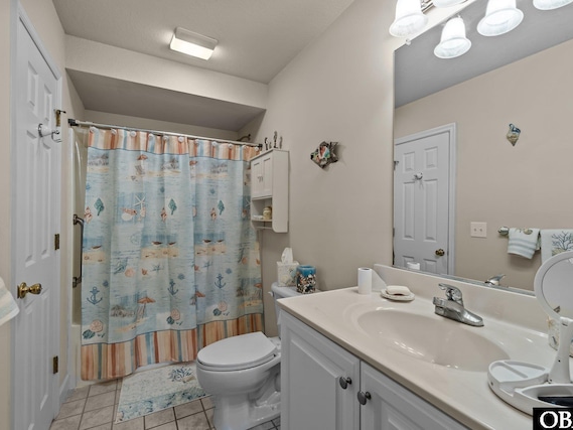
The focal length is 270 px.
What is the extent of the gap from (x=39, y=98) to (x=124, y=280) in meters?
1.31

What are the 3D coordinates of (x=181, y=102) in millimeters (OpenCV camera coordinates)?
(-927, -997, 2416)

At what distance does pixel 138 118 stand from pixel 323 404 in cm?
293

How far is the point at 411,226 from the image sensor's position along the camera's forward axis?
127 centimetres

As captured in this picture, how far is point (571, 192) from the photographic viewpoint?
0.80 m

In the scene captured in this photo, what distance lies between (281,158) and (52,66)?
1500 millimetres

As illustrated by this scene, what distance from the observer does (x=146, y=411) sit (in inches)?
68.5

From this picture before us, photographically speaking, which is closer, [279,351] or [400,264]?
[400,264]

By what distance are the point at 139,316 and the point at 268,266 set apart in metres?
1.12

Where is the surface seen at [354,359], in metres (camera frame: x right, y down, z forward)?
(0.20, 0.42, 0.80)

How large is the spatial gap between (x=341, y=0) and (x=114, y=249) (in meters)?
2.27

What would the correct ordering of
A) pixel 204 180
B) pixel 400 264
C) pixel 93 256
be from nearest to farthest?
1. pixel 400 264
2. pixel 93 256
3. pixel 204 180

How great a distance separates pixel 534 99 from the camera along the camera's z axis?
874mm

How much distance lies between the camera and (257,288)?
8.63 ft

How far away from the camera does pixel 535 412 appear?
504 mm

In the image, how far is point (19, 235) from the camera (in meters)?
1.15

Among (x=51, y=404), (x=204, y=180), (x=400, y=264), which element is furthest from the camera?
(x=204, y=180)

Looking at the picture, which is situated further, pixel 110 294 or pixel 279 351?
pixel 110 294

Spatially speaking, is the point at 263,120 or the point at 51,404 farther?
the point at 263,120

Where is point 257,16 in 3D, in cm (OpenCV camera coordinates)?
(-18, -125, 172)

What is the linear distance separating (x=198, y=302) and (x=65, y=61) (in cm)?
204

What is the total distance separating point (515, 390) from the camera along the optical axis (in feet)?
1.79

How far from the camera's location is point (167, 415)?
171 cm
